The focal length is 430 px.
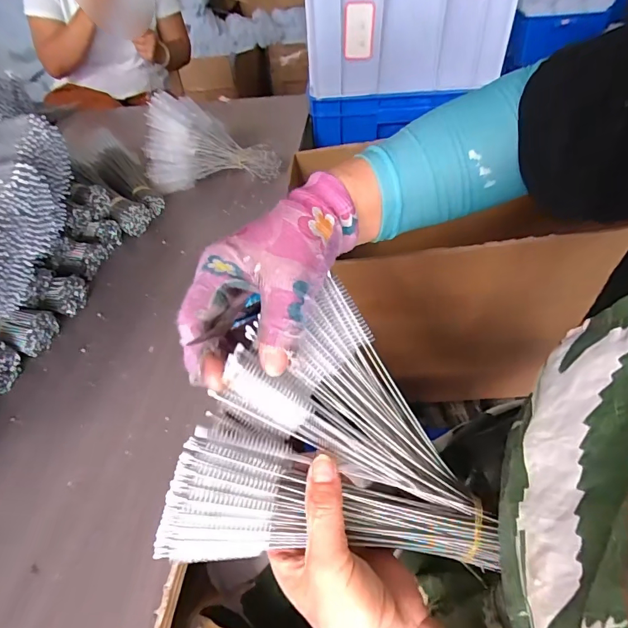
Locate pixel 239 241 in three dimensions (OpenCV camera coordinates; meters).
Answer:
(-0.045, -0.043, 0.260)

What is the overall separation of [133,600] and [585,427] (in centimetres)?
30.3

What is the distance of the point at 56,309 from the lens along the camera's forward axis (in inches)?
19.69

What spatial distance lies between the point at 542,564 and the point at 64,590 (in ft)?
1.013

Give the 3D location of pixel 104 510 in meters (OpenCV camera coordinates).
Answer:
(-0.168, 0.157, 0.340)

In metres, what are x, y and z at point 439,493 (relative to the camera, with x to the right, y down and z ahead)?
(0.085, 0.122, 0.294)

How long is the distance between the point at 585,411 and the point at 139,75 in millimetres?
1595

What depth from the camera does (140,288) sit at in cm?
55.4

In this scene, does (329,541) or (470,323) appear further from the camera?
(470,323)

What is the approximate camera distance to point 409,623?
23.3 cm

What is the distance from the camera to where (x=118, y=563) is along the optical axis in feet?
1.025

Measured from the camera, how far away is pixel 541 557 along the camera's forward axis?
0.193m

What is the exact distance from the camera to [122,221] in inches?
24.75

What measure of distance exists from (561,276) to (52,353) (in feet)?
2.174

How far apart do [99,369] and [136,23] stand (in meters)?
1.260

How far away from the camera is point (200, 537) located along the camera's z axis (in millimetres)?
247

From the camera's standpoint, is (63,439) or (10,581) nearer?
(10,581)

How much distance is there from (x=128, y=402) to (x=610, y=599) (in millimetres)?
394

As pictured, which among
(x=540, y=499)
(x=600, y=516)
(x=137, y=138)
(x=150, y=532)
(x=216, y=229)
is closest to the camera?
(x=600, y=516)

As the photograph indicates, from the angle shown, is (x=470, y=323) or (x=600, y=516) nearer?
(x=600, y=516)

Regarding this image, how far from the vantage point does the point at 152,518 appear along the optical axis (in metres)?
0.334

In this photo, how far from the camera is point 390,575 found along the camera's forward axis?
0.255 m

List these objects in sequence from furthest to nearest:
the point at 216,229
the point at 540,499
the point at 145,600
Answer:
the point at 216,229 → the point at 145,600 → the point at 540,499
